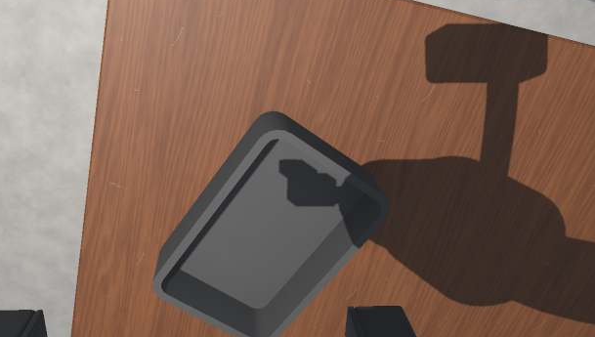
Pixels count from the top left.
How far is the tray @ x=269, y=231 from pixel x=289, y=95, in cm?
Answer: 13.4
Of pixel x=333, y=219 and pixel x=326, y=9, which one is farther from the camera?
Answer: pixel x=333, y=219
Please report the distance between the lens and the tray @ x=269, y=231. Give it in cm.
Answer: 46.9
I'd like the distance from the camera to pixel x=191, y=171. Give it in cm.
Answer: 43.6
What's the distance to pixel x=391, y=128 from the camera position, in cm?
Answer: 44.4
how far is it pixel x=440, y=109 to pixel x=326, y=9
Give it in cm.
Answer: 13.4
